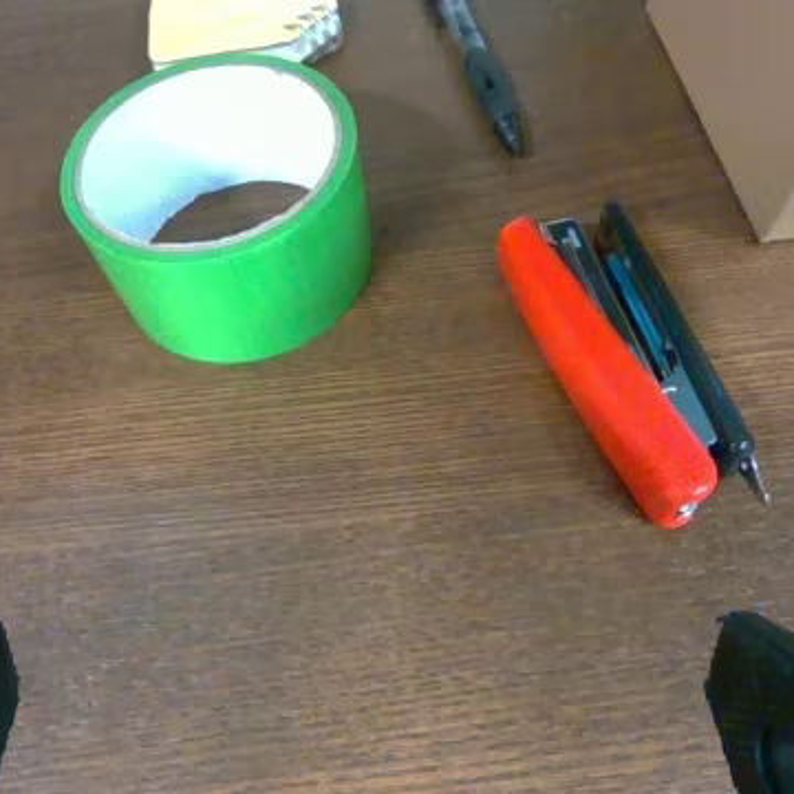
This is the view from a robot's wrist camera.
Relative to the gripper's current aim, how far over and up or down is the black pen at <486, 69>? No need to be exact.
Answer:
4 centimeters right, 7 centimeters up.
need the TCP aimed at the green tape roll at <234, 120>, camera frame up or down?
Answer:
Up.
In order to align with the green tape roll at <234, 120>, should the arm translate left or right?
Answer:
Left.
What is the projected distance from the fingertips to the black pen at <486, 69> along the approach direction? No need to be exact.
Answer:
24 centimeters.
